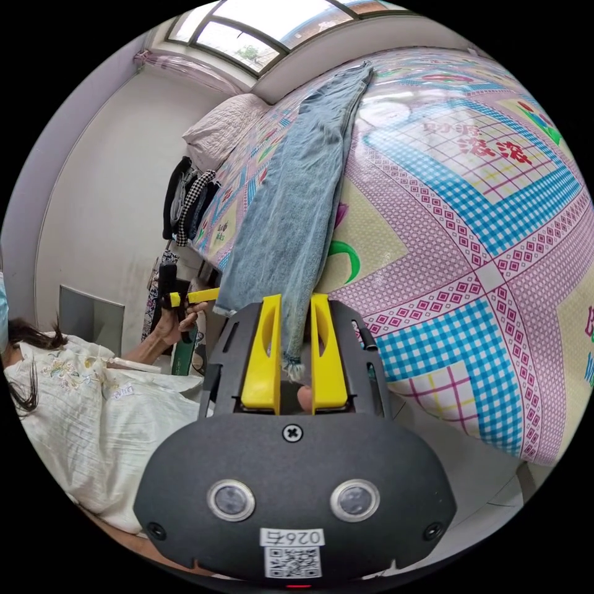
- the surface at [240, 299] vs the surface at [291, 265] farther: The surface at [240, 299].
- depth at the surface at [364, 440]: 42 millimetres.
- est. distance the surface at [364, 440] to the surface at [241, 263]: 336 millimetres.
- Euclidean distance the surface at [259, 288] to the surface at [335, 184]: 185 millimetres.
- straight-line distance the surface at [240, 299] to the surface at [272, 226]: 140 millimetres.
- viewer distance to the surface at [259, 288]: 263 millimetres.
